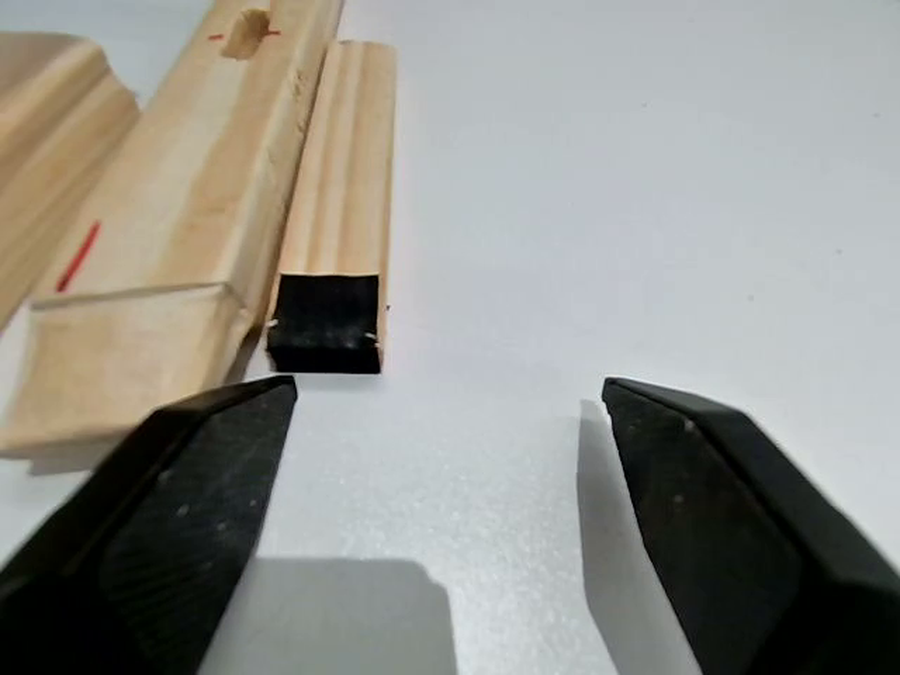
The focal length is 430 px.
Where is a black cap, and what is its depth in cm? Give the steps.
Pixel: (328, 322)
Edges: (273, 323), (376, 325)
Span in the image = √((376 - 273)² + (325 - 323)²) = 103 px
Physical span ≈ 2.4 cm
Depth = focal length · physical span / span in the image = 430 · 2.4 / 103 = 10.0 cm
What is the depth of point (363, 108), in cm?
14.5
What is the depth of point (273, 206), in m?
0.119
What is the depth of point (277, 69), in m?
0.138
